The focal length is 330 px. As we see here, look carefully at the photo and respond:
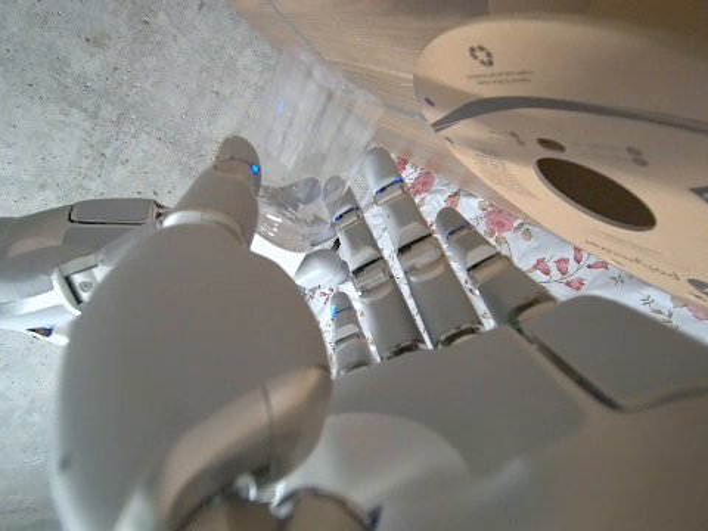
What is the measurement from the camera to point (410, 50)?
314 millimetres

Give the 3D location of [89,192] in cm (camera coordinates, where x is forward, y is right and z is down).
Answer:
(62.7, -52.9, -13.3)

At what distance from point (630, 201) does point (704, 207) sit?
0.130 ft

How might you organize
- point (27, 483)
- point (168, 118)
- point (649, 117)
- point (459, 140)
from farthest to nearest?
point (27, 483), point (168, 118), point (459, 140), point (649, 117)

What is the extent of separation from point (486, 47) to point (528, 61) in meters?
0.016

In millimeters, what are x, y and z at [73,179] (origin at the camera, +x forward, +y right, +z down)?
(604, -541, -152)

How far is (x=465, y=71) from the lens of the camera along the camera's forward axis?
0.135 meters

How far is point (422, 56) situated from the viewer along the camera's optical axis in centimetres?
14.6

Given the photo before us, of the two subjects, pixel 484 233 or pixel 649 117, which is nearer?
pixel 649 117

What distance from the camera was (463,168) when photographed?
539 mm

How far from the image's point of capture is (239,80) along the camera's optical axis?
2.223 ft

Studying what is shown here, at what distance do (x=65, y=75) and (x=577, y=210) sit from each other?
2.465ft

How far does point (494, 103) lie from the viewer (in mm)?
143

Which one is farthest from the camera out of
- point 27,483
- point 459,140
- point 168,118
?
point 27,483

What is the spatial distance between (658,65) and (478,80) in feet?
0.209

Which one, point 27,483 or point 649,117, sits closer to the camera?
point 649,117

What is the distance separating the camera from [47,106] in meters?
0.540

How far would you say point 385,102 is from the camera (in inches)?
19.85

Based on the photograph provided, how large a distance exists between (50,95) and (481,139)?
713 mm

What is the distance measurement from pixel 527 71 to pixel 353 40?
12.83 inches

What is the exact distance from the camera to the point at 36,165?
566 millimetres

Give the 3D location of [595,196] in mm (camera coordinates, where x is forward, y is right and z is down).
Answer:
(170, 118, -31)

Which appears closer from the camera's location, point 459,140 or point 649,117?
point 649,117
